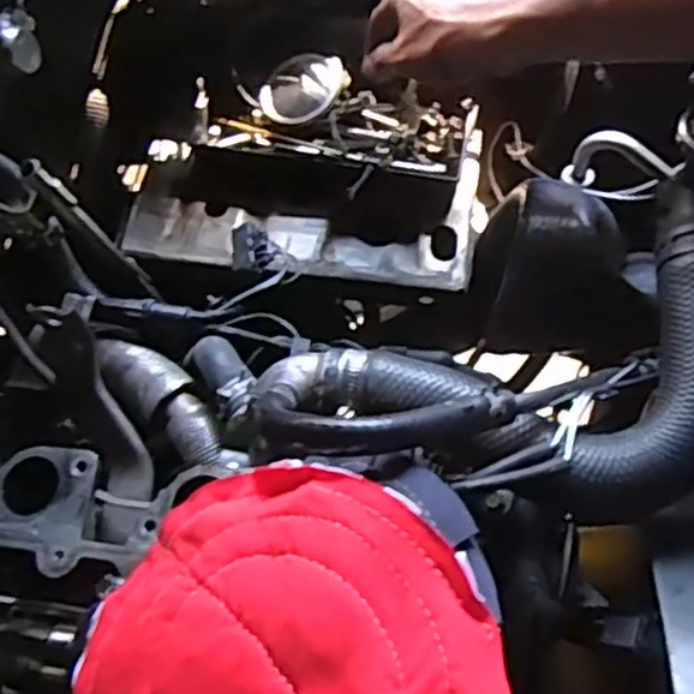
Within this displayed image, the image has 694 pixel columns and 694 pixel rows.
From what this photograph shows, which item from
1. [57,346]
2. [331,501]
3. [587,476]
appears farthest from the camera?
[57,346]

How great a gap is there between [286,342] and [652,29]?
0.29m

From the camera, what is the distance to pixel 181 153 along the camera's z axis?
2.304ft

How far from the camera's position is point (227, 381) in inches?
19.93

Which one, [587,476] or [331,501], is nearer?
[331,501]

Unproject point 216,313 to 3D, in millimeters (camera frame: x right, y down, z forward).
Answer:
(-86, -23, 549)

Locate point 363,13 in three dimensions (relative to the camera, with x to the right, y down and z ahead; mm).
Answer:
(13, -272, 661)

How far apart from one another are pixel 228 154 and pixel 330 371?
0.937ft

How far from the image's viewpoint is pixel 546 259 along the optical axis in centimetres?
56.2

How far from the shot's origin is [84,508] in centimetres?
46.6

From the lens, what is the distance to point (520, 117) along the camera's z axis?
2.307 ft

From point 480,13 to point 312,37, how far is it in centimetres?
21.9

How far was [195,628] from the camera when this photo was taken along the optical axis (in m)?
0.35

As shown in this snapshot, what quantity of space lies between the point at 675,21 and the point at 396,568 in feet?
1.03

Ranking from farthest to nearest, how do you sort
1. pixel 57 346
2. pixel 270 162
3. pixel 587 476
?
pixel 270 162, pixel 57 346, pixel 587 476

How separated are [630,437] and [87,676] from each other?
0.28m

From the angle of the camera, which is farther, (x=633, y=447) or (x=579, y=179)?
(x=579, y=179)

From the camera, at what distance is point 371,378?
1.459 ft

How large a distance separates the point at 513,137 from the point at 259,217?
23.7 centimetres

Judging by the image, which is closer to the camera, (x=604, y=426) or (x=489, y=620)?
(x=489, y=620)

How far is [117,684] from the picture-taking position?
0.36 metres

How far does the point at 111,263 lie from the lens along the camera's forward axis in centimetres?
56.7

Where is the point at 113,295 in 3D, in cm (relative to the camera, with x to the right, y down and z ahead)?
(-16.2, -3.7, 57.7)
